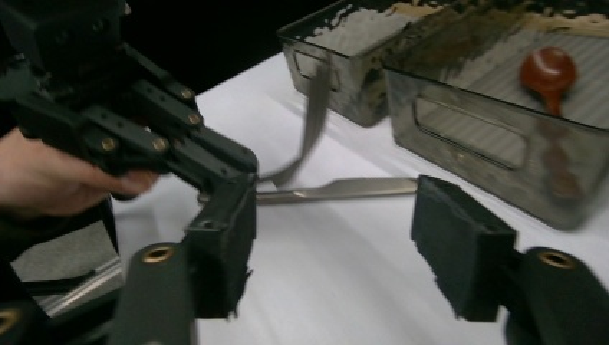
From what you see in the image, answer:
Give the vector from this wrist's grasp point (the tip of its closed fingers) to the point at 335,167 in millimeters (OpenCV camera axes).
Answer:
(20, -11, 176)

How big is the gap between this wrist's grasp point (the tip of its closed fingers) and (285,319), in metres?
0.123

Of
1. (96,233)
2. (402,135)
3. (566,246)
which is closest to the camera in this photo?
(566,246)

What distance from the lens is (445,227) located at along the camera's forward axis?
0.269 ft

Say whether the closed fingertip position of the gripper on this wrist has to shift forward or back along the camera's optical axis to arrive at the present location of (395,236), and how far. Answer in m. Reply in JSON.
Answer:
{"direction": "forward", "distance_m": 0.105}

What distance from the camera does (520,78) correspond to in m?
0.284

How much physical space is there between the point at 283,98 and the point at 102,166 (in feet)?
0.933

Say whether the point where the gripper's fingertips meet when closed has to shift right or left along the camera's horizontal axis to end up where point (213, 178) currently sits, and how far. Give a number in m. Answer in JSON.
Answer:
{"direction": "left", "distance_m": 0.054}

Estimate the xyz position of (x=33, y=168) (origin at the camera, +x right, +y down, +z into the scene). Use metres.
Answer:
(-0.154, -0.002, 0.177)

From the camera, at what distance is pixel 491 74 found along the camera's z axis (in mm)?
321

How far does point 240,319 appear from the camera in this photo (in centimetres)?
20.7

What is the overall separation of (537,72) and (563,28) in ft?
0.413

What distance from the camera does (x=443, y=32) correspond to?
0.261 metres

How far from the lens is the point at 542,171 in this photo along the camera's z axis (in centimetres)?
17.4

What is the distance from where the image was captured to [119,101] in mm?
179

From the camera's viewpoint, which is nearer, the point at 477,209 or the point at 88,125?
the point at 477,209

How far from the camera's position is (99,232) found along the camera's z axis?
1287 mm

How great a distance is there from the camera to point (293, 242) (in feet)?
0.788

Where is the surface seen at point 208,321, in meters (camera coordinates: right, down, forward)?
(-0.065, 0.102, 0.213)

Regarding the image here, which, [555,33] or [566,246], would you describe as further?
[555,33]

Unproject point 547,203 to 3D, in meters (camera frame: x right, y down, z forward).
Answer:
(0.143, 0.018, 0.182)

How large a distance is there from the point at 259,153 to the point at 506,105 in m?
0.235

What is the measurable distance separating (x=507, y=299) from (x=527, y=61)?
11.82 inches

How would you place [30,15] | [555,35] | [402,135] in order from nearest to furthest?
[30,15], [402,135], [555,35]

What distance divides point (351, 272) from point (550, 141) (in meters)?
0.135

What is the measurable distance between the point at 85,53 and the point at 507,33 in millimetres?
361

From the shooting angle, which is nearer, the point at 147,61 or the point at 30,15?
the point at 30,15
